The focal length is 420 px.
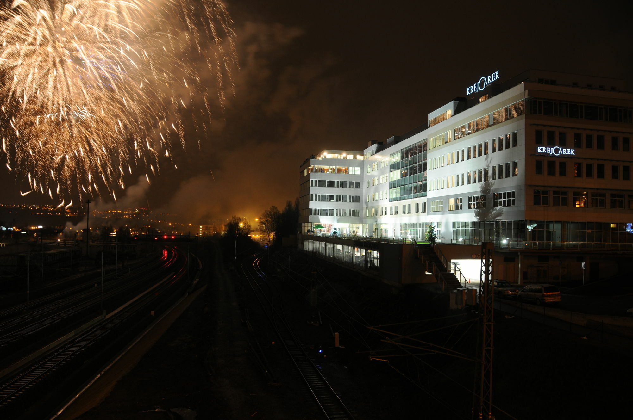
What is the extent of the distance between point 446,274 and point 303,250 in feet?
145

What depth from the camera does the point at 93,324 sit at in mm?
26188

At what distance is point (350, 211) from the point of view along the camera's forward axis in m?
71.4

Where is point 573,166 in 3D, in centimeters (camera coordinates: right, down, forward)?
(2054, -351, 3369)

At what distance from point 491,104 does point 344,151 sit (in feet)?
126

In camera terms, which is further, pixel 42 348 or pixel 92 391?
pixel 42 348

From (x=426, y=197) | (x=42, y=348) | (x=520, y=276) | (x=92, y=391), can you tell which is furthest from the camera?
(x=426, y=197)

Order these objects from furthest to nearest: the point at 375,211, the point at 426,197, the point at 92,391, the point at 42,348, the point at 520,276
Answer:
the point at 375,211 > the point at 426,197 > the point at 520,276 > the point at 42,348 > the point at 92,391

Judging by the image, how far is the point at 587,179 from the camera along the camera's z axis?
111ft

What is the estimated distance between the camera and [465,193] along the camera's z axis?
39.9m

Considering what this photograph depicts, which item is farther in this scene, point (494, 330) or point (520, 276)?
point (520, 276)

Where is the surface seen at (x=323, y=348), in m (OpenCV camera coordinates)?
(0.36, 7.45, 22.53)

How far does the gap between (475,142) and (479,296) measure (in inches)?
1175

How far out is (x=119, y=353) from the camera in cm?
2073

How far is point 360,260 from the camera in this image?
38.7 m

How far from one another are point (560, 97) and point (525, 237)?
1149 centimetres

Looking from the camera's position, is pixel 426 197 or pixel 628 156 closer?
pixel 628 156

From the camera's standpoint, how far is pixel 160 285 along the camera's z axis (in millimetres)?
45438

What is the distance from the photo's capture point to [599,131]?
3394cm

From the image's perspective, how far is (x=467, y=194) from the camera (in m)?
39.5

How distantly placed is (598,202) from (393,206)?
88.0 feet

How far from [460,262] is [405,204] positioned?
22.0 meters

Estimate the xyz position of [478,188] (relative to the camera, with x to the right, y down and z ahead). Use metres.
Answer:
(14.60, -1.89, 37.88)
